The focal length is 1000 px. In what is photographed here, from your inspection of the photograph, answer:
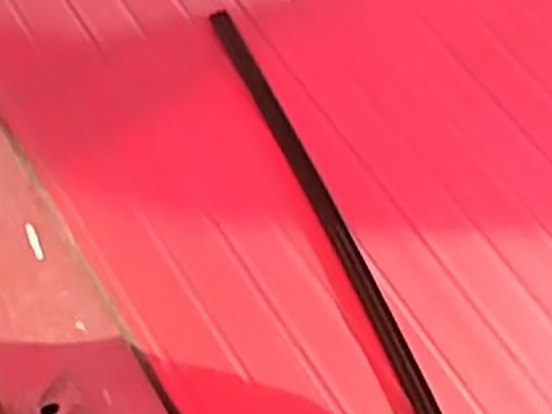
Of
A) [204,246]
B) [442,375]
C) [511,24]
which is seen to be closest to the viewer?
[442,375]

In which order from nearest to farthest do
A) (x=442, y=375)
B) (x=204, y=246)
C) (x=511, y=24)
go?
(x=442, y=375) < (x=204, y=246) < (x=511, y=24)

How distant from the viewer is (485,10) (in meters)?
0.601

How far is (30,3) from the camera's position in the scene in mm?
629

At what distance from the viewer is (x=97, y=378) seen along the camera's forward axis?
0.481 m

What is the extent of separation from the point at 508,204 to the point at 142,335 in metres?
0.204

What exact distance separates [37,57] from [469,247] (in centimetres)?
27.8

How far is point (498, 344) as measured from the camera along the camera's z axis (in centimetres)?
48.3

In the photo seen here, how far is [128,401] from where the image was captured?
1.557ft

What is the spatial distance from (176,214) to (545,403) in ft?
0.716

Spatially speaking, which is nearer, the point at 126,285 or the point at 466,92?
the point at 126,285

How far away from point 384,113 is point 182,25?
135 mm

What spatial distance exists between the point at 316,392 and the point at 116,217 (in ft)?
0.490

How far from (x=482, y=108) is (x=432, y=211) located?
0.251 ft

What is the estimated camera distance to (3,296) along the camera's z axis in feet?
1.648

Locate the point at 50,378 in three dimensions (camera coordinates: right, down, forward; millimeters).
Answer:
(-107, 81, 480)

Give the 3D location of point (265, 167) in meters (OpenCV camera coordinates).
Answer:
(-0.006, -0.022, 0.561)

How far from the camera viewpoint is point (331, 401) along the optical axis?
0.475 metres

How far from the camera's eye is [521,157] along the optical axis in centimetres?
54.9

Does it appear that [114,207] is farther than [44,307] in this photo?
Yes

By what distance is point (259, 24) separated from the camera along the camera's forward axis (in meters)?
0.606

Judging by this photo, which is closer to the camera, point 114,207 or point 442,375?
point 442,375

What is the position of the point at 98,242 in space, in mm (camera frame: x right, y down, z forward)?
(-93, 19, 533)
